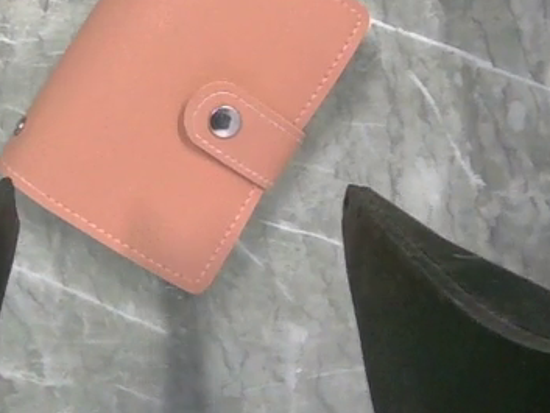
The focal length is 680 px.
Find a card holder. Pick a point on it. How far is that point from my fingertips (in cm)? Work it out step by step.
Where the fingertips would meet: at (176, 202), depth ≈ 14.9 cm
Card holder: at (159, 131), depth ≈ 20.6 cm
Forward = object depth - fingertip depth = 20.6 - 14.9 = 5.7 cm
Right of the fingertips ≈ -0.7 cm
Down from the fingertips ≈ -1.4 cm
Straight-line distance = √(forward² + right² + down²) = √(5.7² + (-0.7)² + (-1.4)²) = 5.9 cm
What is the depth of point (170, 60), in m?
0.205
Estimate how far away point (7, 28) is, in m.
0.235
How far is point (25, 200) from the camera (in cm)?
23.5
